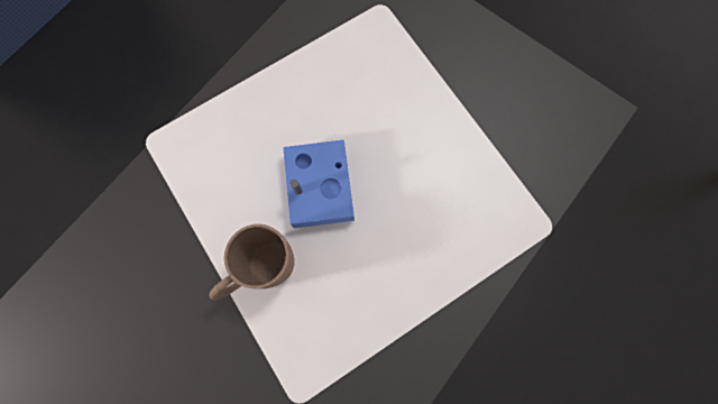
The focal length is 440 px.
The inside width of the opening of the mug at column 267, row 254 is 7.0 cm.
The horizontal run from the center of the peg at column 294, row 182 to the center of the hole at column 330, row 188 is 4.4 cm.
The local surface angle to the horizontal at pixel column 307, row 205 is 0 deg.
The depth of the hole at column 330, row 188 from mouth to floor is 0.7 cm.
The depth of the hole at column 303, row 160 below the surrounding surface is 1.5 cm.
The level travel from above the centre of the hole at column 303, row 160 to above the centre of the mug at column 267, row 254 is 14.4 cm.
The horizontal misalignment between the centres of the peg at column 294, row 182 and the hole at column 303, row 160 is 4.3 cm.
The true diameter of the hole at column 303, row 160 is 2.3 cm.
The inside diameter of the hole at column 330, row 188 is 2.9 cm.
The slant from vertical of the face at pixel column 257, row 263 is 90 deg.
